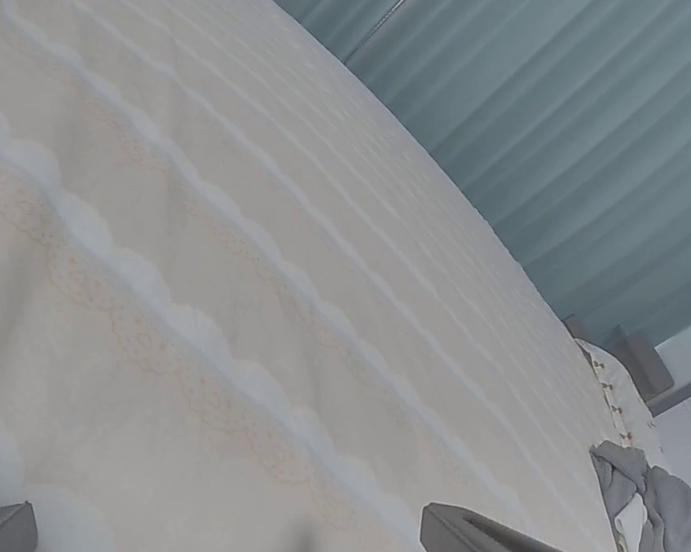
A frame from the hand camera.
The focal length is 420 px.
Query: depth from camera for the spot at x=508, y=162
[1] 2952 mm [2] 1463 mm [3] 2078 mm [4] 4192 mm
Result: 2
Query: Figure out whether the spot at x=368, y=434 or the spot at x=270, y=413 is nearer the camera.
[1] the spot at x=270, y=413 [2] the spot at x=368, y=434
Result: 1
Query: Estimate the camera's range to the spot at x=207, y=462.
[1] 42 mm [2] 68 mm [3] 110 mm [4] 180 mm
Result: 3
Query: Depth to the spot at x=258, y=468, please.
[1] 124 mm [2] 373 mm [3] 72 mm [4] 215 mm
Result: 1
Query: So how far is the spot at x=508, y=162 from the spot at x=182, y=72?
[1] 1397 mm [2] 894 mm [3] 3414 mm [4] 2184 mm
Result: 1
Query: How far away does the spot at x=59, y=368 sit from the point where this was shot?
[1] 90 mm [2] 32 mm [3] 151 mm [4] 54 mm
Result: 1
Query: From this vantage point, how far off is the spot at x=182, y=72?
[1] 575 mm [2] 391 mm [3] 181 mm [4] 266 mm
Result: 4
